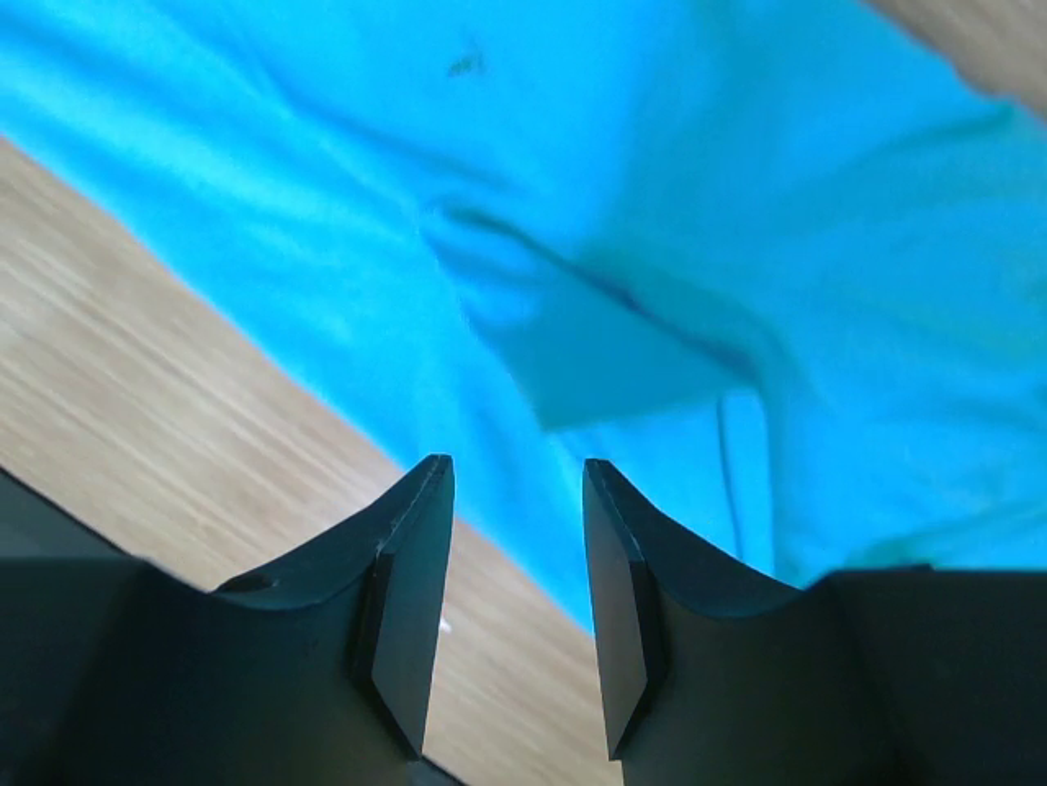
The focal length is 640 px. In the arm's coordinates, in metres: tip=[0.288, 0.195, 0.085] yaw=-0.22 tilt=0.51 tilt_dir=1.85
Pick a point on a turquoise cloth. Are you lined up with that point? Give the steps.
Turquoise cloth: pixel (710, 246)
Where the gripper would land: (541, 418)
Error right in the image ≈ 0.040 m
Error up in the image ≈ 0.043 m
Image right, in the arm's axes = (cos(yaw), sin(yaw)) = (cos(-0.22), sin(-0.22)) = (0.976, -0.218)
Image up, in the arm's axes = (-sin(yaw), cos(yaw)) = (0.218, 0.976)
Move = error right × image right + error up × image up = 0.040 × (0.976, -0.218) + 0.043 × (0.218, 0.976) = (0.048, 0.033) m
New position = tip + move = (0.288, 0.195) + (0.048, 0.033) = (0.336, 0.228) m
Distance to move = √(0.048² + 0.033²) = 0.058 m
Lined up (within 0.02 m)? 0.058 ≥ 0.02, so no
